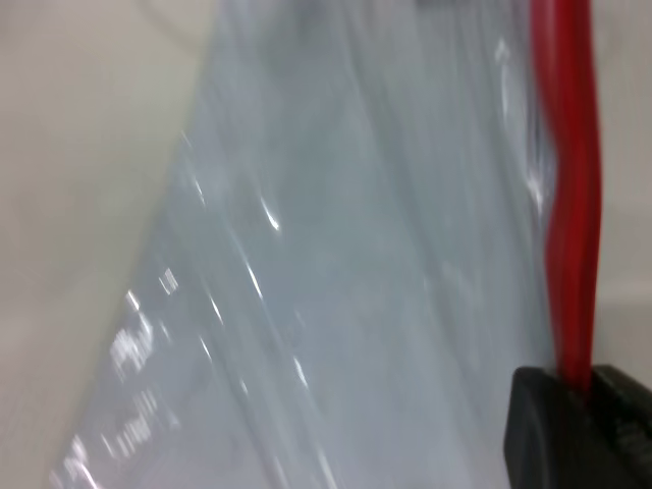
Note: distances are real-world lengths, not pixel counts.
I want to know how far the spot at (590, 391) is from the spot at (138, 429). 206 mm.
how far away is the spot at (215, 428) from the spot at (161, 450) 27 mm.
What depth does the camera see the spot at (590, 391) at? 114 mm.
